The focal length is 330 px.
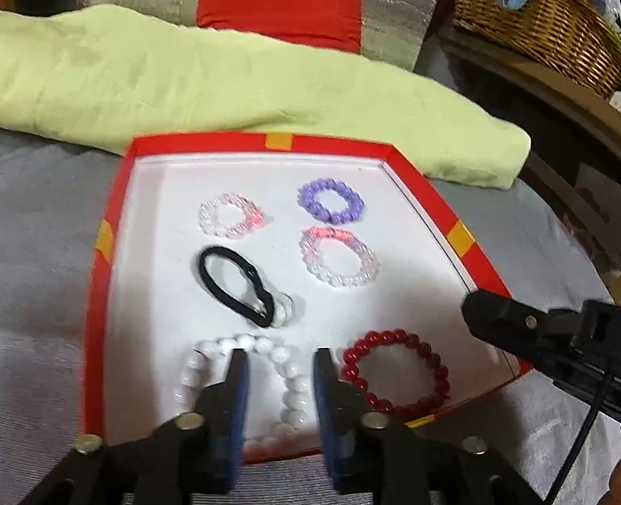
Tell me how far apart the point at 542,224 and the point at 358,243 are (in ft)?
1.25

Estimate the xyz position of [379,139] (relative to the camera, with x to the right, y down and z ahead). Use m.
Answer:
(0.080, -0.128, 0.357)

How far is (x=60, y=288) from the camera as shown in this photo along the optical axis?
163 millimetres

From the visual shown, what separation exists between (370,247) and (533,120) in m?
0.91

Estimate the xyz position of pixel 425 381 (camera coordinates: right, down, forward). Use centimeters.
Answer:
(7.0, 7.5, 17.7)

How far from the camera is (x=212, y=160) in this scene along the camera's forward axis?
28.8 centimetres

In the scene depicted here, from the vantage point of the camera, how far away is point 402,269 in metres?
0.24

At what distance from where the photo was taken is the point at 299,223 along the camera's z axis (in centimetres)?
24.9

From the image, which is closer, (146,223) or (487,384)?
(487,384)

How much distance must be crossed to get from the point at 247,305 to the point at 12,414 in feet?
0.49

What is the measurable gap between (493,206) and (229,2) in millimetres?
720

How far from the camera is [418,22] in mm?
738

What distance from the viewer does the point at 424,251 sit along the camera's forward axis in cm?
26.7

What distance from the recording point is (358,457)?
0.07 metres

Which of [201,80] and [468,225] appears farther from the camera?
[468,225]

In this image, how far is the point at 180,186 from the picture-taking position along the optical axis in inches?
10.00

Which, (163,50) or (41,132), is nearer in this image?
(41,132)

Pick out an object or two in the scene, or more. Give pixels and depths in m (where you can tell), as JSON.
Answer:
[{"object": "red-rimmed white tray", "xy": [419, 195], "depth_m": 0.309}, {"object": "lime-green folded blanket", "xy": [170, 76], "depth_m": 0.278}, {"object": "larger pink-clear bracelet", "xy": [338, 257]}, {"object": "white bead bracelet", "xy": [192, 378]}, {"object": "dark red bead bracelet", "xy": [397, 378]}, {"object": "small pink-clear bracelet", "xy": [231, 216]}]
